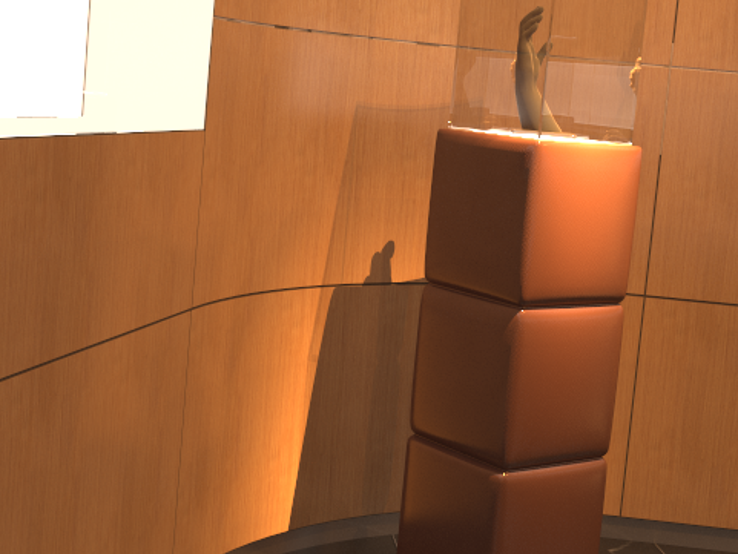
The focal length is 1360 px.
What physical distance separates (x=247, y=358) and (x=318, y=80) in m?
0.92

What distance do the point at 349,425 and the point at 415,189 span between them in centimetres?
85

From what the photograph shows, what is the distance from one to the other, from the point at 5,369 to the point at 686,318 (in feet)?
9.35

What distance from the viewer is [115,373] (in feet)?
11.3

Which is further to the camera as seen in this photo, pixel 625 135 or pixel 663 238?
pixel 663 238

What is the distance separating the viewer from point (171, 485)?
3.92 meters

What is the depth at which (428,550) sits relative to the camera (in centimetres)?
427

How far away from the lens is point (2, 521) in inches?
117

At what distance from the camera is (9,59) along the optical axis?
274cm

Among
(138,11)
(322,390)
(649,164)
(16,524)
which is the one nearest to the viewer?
(16,524)

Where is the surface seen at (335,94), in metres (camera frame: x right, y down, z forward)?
(-0.11, -0.60, 4.42)

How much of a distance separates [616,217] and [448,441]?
85 centimetres

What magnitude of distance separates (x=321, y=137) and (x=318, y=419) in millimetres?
959

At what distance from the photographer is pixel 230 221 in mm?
4070

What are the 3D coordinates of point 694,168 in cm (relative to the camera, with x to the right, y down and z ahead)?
(117, -39, 491)

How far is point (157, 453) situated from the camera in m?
3.78

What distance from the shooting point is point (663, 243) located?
195 inches

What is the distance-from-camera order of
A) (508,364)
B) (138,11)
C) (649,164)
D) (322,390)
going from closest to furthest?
(138,11)
(508,364)
(322,390)
(649,164)

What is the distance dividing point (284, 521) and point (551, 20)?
6.17ft

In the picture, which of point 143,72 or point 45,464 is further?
point 143,72

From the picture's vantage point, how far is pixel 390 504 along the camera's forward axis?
4.89m

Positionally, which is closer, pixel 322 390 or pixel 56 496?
pixel 56 496

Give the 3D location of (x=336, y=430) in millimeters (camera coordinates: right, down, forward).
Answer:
(-111, 524, 4688)
